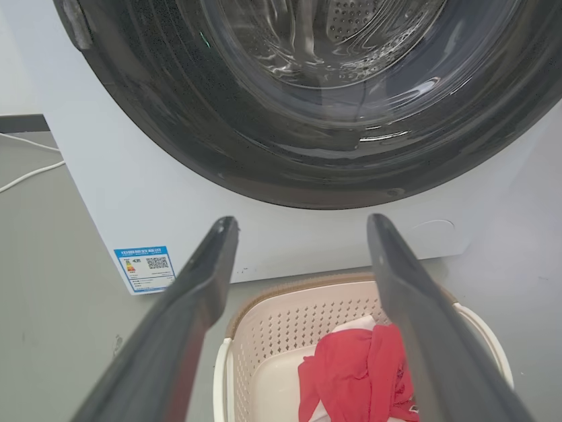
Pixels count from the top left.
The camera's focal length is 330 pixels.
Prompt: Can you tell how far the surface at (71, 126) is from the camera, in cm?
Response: Roughly 34.3 cm.

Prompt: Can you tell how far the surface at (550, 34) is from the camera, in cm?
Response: Roughly 29.9 cm.

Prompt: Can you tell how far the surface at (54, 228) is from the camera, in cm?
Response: Roughly 71.0 cm.

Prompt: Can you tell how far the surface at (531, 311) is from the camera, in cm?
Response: Roughly 56.8 cm.

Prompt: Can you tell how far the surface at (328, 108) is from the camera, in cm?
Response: Roughly 38.0 cm.

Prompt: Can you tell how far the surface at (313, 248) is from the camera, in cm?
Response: Roughly 54.3 cm.

